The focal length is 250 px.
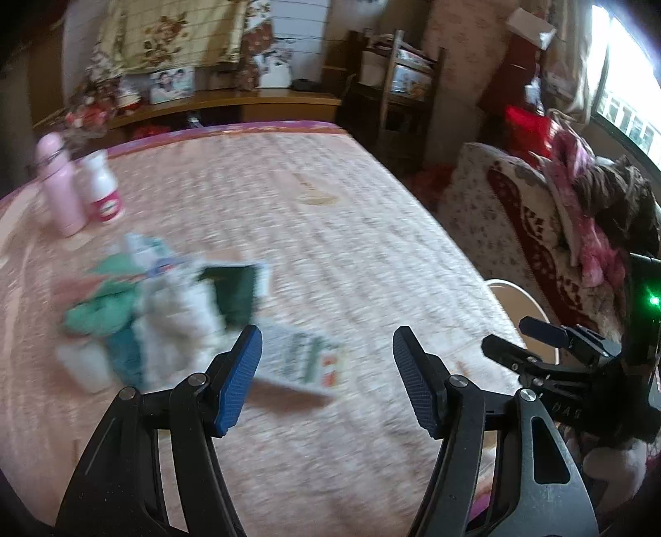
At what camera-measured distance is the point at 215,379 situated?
0.245ft

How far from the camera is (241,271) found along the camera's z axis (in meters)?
0.198

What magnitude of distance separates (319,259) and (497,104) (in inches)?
63.08

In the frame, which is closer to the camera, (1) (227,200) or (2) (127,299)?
(2) (127,299)

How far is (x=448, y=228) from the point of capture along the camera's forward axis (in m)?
1.017

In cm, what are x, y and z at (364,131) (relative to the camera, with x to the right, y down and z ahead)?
(22.3, -82.9, 135.4)

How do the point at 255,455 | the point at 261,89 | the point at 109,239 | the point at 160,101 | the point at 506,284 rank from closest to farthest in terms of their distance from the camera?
the point at 255,455 < the point at 109,239 < the point at 506,284 < the point at 160,101 < the point at 261,89

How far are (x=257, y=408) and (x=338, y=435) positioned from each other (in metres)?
0.068

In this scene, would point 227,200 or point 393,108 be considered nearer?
point 227,200

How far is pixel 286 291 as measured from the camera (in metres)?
0.258

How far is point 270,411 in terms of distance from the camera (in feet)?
0.577

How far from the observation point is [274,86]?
1.253 m

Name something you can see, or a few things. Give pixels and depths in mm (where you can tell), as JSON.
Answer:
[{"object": "white bottle", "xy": [103, 190]}, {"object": "table", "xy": [331, 215], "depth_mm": 358}, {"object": "pink bottle", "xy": [58, 186]}, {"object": "flat printed box", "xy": [302, 359], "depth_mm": 182}, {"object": "bin", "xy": [525, 302], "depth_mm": 447}]

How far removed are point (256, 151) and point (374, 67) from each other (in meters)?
1.229

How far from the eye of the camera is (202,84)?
109.1 cm

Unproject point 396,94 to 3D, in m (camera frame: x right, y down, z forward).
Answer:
(0.392, -0.998, 1.157)

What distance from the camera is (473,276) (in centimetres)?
32.3

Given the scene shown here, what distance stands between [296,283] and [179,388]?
7.98 inches
